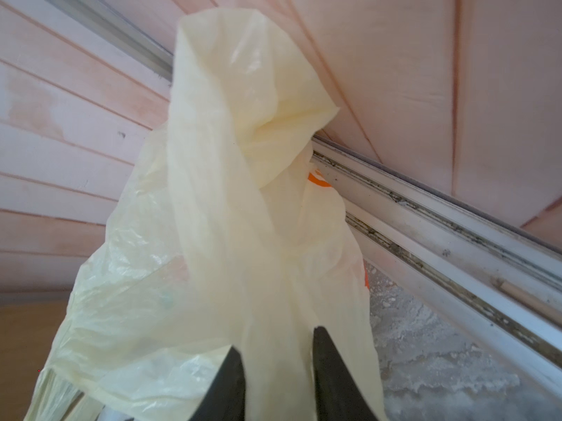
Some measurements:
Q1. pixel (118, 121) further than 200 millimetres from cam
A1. Yes.

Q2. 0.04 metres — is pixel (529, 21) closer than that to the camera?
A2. No.

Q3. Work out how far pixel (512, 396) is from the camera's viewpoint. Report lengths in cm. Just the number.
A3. 13.8

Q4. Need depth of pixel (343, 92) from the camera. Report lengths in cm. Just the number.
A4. 13.8

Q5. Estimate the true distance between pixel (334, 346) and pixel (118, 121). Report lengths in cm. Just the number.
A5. 43.7

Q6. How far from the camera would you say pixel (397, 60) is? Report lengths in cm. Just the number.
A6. 10.1

